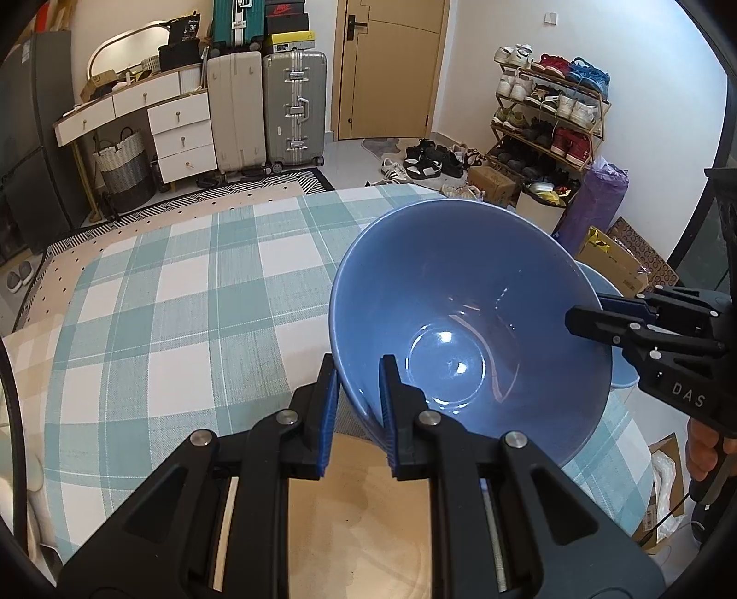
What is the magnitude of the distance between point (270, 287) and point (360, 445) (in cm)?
25.5

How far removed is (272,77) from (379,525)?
6.780ft

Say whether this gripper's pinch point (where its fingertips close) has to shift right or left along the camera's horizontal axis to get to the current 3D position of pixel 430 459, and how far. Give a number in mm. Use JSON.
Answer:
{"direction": "right", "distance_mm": 20}

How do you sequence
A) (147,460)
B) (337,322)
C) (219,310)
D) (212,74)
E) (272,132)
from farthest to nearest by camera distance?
(272,132)
(212,74)
(219,310)
(147,460)
(337,322)

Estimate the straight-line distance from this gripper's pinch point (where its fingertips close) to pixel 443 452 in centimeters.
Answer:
7.1

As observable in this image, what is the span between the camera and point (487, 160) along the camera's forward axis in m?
2.007

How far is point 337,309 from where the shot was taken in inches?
5.38

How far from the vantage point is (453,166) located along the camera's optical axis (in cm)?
204.0

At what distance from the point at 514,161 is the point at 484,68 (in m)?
1.180

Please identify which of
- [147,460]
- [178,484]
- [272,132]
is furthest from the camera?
[272,132]

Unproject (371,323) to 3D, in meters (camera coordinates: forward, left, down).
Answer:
(0.182, -0.006, 0.022)

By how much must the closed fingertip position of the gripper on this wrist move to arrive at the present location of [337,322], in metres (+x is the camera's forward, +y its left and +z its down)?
(0.002, 0.011, -0.019)

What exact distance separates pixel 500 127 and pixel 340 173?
1.307 m

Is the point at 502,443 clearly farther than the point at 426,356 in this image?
No

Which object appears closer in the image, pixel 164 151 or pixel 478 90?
pixel 164 151

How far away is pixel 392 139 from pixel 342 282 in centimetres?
304.9

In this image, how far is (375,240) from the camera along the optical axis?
0.175 metres

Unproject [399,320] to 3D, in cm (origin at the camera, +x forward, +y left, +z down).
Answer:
(21.0, -2.8, 2.3)

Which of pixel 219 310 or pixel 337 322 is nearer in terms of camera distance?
pixel 337 322

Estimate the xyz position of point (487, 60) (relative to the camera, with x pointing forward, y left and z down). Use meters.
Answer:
(1.825, -1.199, -2.173)

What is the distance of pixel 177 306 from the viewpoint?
0.346 metres

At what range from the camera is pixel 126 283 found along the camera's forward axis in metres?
0.362

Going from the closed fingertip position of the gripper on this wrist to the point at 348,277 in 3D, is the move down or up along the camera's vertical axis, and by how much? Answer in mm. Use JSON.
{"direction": "up", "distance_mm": 41}

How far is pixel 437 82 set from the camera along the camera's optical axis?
8.125 feet

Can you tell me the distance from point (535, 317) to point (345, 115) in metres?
2.833

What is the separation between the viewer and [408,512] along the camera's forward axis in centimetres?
18.8

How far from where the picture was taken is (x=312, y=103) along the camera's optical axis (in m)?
1.635
